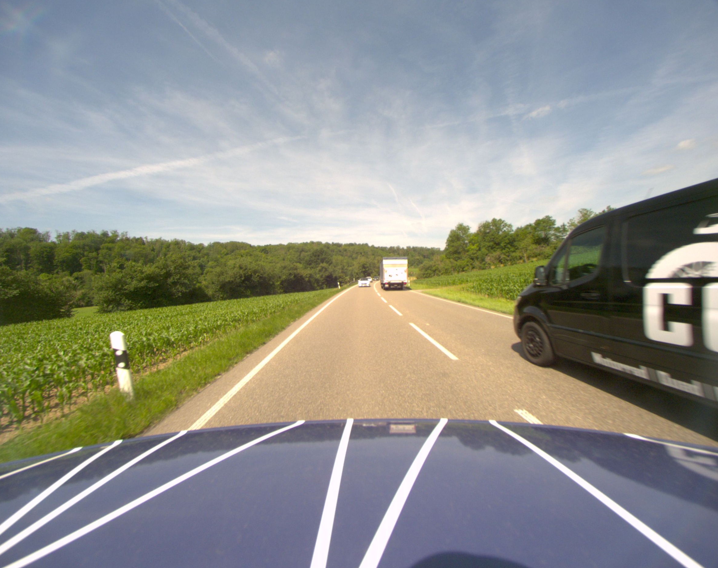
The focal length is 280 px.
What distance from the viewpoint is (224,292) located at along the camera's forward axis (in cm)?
6121

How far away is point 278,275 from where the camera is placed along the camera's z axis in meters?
76.2

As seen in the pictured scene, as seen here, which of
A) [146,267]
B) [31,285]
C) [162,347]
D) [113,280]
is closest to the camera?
[162,347]

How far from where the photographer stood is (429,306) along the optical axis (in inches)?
585

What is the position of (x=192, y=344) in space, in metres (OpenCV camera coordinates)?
(-6.04, 2.17, 9.92)

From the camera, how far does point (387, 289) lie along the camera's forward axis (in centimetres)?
3108

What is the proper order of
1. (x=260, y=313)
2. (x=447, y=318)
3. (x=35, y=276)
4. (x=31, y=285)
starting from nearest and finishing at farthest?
(x=447, y=318) → (x=260, y=313) → (x=31, y=285) → (x=35, y=276)

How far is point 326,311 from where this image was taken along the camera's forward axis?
14.0 m

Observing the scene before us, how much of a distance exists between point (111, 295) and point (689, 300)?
58.8 meters

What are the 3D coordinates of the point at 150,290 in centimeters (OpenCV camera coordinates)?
(-3715, 123, 4844)

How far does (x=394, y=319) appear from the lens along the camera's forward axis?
35.1 feet

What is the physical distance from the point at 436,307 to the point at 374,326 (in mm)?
5948

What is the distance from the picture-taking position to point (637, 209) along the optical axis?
269 ft

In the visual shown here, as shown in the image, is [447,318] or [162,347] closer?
[162,347]

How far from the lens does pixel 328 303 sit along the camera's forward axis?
1785 centimetres

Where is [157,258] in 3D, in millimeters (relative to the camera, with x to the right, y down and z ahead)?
(-36881, -4664, 49671)

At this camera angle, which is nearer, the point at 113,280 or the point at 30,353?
the point at 30,353

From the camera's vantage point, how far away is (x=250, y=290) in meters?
66.8

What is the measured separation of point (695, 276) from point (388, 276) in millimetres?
26012

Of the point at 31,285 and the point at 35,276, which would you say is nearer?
the point at 31,285

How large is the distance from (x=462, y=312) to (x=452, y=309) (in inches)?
39.3

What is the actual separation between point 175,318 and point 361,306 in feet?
44.0

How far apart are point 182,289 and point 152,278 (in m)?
4.92
